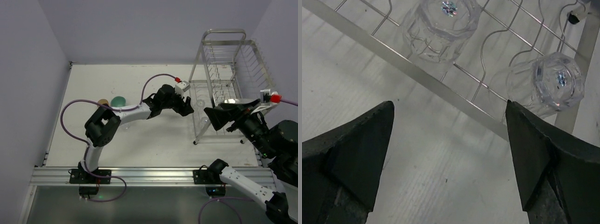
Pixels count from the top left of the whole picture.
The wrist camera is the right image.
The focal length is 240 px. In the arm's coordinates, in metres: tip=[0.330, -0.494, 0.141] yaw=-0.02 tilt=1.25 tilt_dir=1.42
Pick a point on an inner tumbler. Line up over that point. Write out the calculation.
Inner tumbler: at (443, 21)
Where the gripper would land: (409, 143)
Error right in the picture ≈ -0.004 m
Error up in the picture ≈ 0.072 m
Picture right, in the arm's axes = (cos(yaw), sin(yaw)) = (cos(-0.02), sin(-0.02)) = (1.000, -0.020)
Picture up, in the arm's axes = (-sin(yaw), cos(yaw)) = (0.020, 1.000)
Move = error right · picture right + error up · picture up = -0.004 · (1.000, -0.020) + 0.072 · (0.020, 1.000) = (-0.003, 0.072) m
New position = tip + move = (0.330, -0.494) + (-0.003, 0.072) = (0.327, -0.422) m
Distance to move = √((-0.003)² + 0.072²) = 0.072 m
Lined up before the move (within 0.02 m)? 0.072 ≥ 0.02, so no
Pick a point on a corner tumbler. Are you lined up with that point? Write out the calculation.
Corner tumbler: at (556, 83)
Where the gripper would land: (409, 143)
Error right in the picture ≈ 0.096 m
Error up in the picture ≈ 0.039 m
Picture right, in the arm's axes = (cos(yaw), sin(yaw)) = (cos(-0.02), sin(-0.02)) = (1.000, -0.020)
Picture up, in the arm's axes = (-sin(yaw), cos(yaw)) = (0.020, 1.000)
Move = error right · picture right + error up · picture up = 0.096 · (1.000, -0.020) + 0.039 · (0.020, 1.000) = (0.097, 0.037) m
New position = tip + move = (0.330, -0.494) + (0.097, 0.037) = (0.427, -0.457) m
Distance to move = √(0.097² + 0.037²) = 0.104 m
Lined up (within 0.02 m)? 0.104 ≥ 0.02, so no
